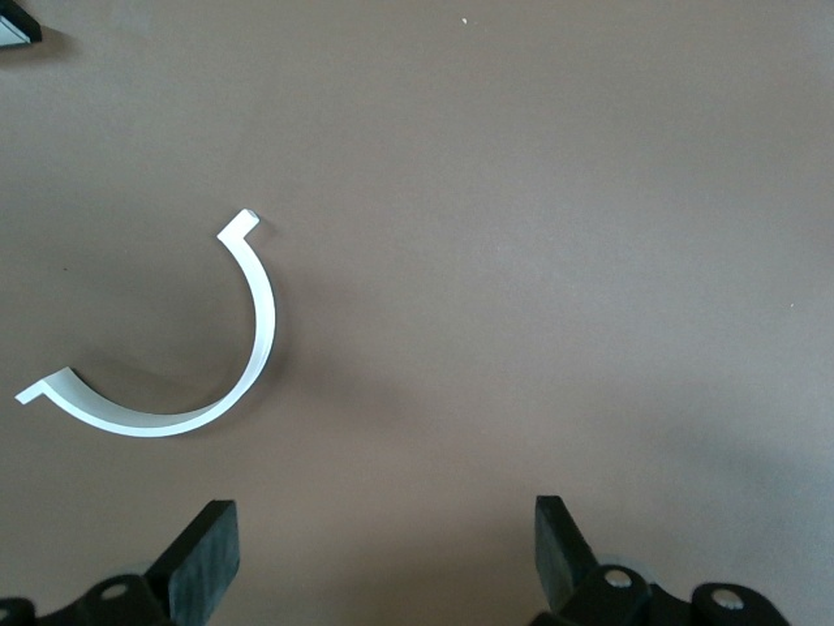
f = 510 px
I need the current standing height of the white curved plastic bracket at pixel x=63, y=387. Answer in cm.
approx. 2.4 centimetres
